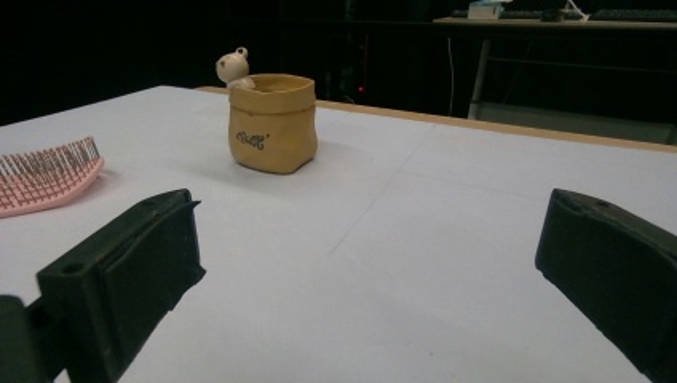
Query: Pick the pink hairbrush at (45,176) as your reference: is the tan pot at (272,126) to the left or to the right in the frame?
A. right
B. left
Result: A
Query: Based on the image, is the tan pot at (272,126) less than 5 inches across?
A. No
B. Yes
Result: B
